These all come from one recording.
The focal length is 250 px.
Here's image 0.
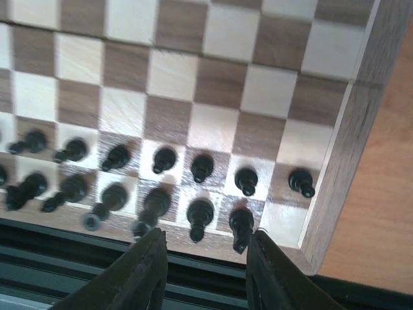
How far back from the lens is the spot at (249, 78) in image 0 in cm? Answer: 15.8 centimetres
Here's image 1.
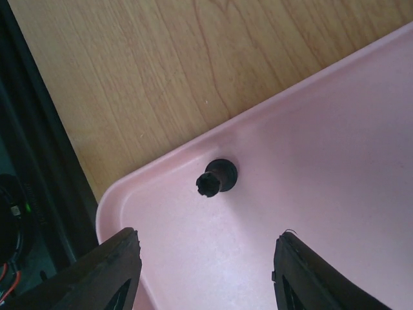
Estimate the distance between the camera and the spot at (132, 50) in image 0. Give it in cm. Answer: 15.9 centimetres
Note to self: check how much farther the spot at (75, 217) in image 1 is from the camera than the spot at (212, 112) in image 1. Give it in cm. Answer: 5.4 centimetres
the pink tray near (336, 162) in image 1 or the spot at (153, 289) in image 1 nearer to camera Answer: the pink tray near (336, 162) in image 1
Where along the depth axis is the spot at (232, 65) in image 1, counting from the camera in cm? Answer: 13.1 centimetres
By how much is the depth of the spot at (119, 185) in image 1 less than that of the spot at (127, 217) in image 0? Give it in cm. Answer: 4.8 centimetres
